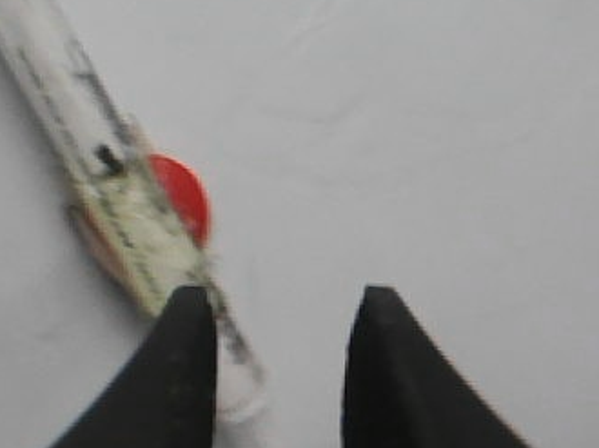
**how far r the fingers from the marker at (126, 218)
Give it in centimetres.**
around 7.8 centimetres

